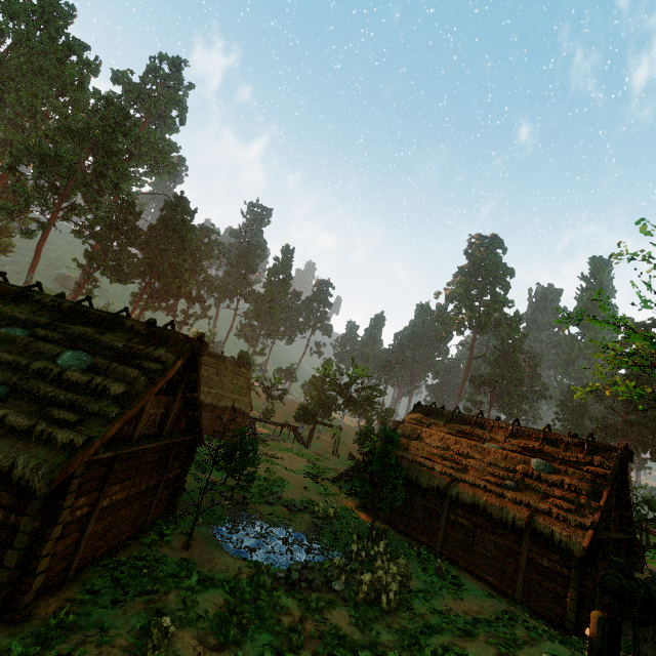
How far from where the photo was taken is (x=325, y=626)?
34.9 ft

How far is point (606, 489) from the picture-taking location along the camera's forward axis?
14852 millimetres

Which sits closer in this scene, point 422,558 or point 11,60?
point 422,558

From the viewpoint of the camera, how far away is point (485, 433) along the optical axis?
20.5 m

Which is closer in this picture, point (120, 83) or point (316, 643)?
point (316, 643)

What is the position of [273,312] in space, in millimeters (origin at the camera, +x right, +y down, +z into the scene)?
(-12111, -3509, 72438)

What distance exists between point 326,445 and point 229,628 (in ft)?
138

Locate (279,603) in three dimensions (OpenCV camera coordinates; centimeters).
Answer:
(-162, 915, 1091)

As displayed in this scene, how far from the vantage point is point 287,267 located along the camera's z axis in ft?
245

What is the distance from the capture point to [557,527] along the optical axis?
45.8 feet

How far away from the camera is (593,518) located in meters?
13.9

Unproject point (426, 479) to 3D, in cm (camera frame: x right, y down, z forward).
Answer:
(571, 872, 1892)

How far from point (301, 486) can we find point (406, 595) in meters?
11.3

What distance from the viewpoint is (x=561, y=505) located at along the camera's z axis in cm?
1454

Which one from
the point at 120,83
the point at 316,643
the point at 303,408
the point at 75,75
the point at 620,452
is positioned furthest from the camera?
the point at 120,83

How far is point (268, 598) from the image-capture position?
35.2ft

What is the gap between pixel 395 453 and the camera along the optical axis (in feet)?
71.0

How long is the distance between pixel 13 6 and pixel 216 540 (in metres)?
85.6

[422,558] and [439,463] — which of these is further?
[439,463]

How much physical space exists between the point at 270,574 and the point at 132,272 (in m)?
54.2

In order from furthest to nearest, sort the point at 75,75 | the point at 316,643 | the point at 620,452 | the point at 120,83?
the point at 120,83
the point at 75,75
the point at 620,452
the point at 316,643

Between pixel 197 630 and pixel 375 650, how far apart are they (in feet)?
17.0

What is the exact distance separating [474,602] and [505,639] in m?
3.48
